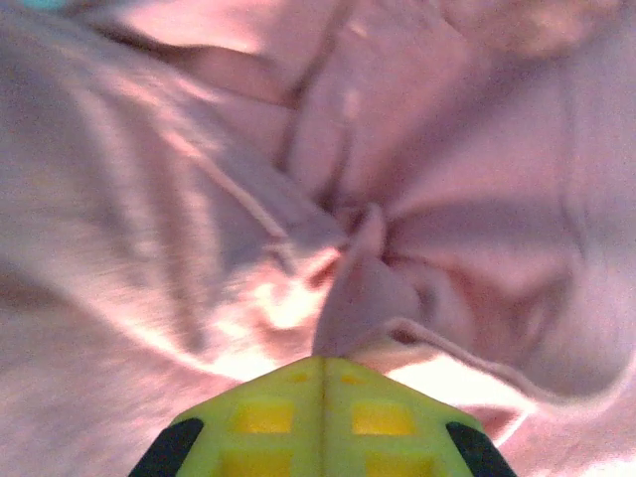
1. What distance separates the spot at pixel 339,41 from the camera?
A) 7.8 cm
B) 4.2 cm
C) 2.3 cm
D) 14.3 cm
D
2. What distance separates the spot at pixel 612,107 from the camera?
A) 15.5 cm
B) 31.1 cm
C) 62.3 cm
A
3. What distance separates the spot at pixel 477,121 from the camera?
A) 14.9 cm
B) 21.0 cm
A
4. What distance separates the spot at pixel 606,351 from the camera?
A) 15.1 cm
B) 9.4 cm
A
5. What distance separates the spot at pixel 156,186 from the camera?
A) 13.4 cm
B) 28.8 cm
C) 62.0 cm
A
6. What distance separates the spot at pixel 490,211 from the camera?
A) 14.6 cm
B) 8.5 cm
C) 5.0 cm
A
